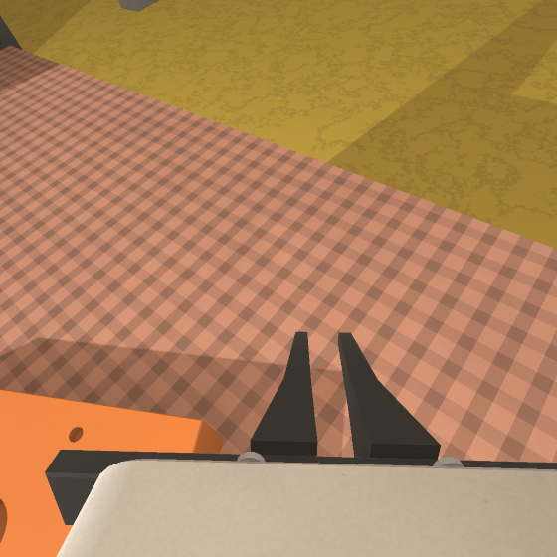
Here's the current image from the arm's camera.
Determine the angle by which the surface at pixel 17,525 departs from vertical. 90 degrees
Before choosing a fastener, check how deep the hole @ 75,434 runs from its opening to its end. 0.5 cm
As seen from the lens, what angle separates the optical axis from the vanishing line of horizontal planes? 54 degrees
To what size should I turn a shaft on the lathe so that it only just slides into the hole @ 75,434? 0.6 cm
